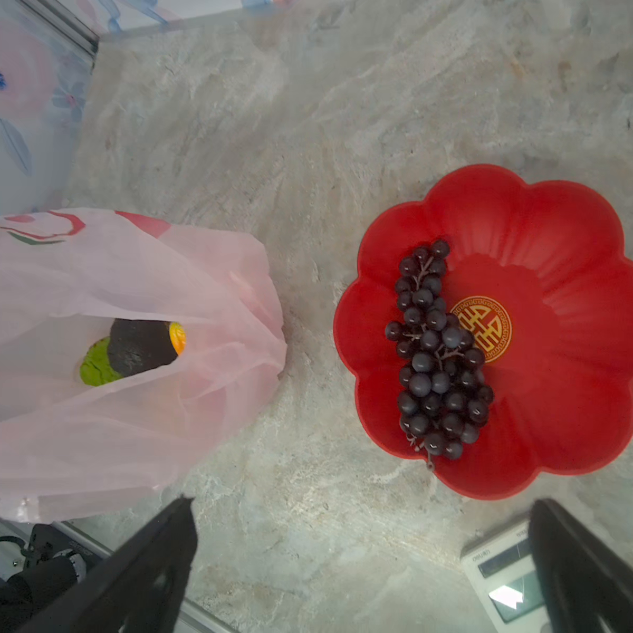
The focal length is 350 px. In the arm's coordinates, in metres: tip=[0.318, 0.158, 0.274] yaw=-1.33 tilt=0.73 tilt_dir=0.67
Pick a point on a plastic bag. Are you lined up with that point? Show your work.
Plastic bag: at (12, 442)
Spot straight below the gripper: (448, 430)
Gap right in the picture: about -0.147 m
Gap up in the picture: about 0.012 m, ignoring height (the point only appears below the landing spot because of the viewpoint)
Picture right, in the arm's axes = (cos(yaw), sin(yaw)) = (cos(-1.33), sin(-1.33)) = (0.238, -0.971)
Picture up, in the arm's axes = (-sin(yaw), cos(yaw)) = (0.971, 0.238)
Move = gap right * picture right + gap up * picture up = -0.147 * (0.238, -0.971) + 0.012 * (0.971, 0.238) = (-0.023, 0.146) m
New position = tip + move = (0.318, 0.158) + (-0.023, 0.146) = (0.295, 0.304) m
Distance to move = sqrt((-0.023)^2 + 0.146^2) = 0.148 m
Lined up (within 0.02 m)? 0.148 >= 0.02, so no
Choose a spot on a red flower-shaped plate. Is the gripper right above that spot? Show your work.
Red flower-shaped plate: at (564, 310)
Spot straight below the gripper: (448, 430)
Gap right in the picture: about 0.100 m
Gap up in the picture: about 0.093 m
Picture right, in the arm's axes = (cos(yaw), sin(yaw)) = (cos(-1.33), sin(-1.33)) = (0.238, -0.971)
Picture up, in the arm's axes = (-sin(yaw), cos(yaw)) = (0.971, 0.238)
Move = gap right * picture right + gap up * picture up = 0.100 * (0.238, -0.971) + 0.093 * (0.971, 0.238) = (0.114, -0.075) m
New position = tip + move = (0.318, 0.158) + (0.114, -0.075) = (0.432, 0.083) m
Distance to move = sqrt(0.114^2 + (-0.075)^2) = 0.136 m
Lined up (within 0.02 m)? 0.136 >= 0.02, so no
